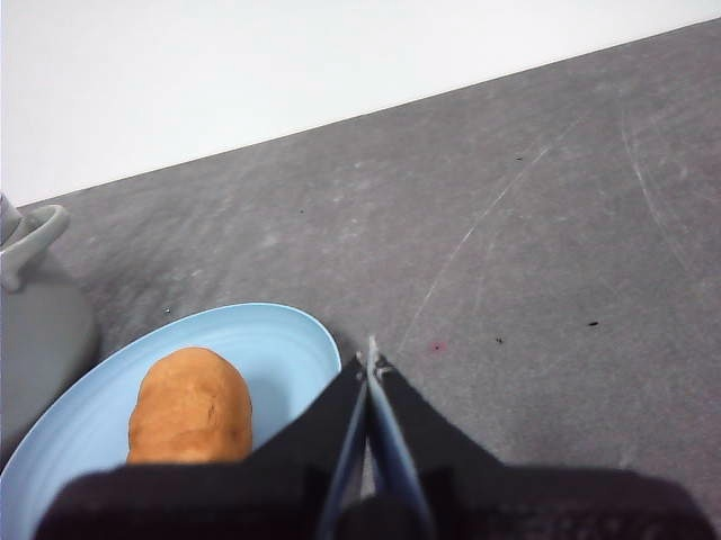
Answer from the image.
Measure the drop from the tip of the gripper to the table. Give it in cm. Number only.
12.1

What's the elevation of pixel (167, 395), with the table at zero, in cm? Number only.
5.9

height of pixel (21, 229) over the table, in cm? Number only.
11.9

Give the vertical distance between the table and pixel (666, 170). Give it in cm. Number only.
0.0

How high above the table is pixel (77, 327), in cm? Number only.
4.8

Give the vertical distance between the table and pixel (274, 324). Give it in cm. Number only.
1.6

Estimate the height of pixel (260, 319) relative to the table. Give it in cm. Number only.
1.8

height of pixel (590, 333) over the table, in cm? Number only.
0.0

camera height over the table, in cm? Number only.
21.3

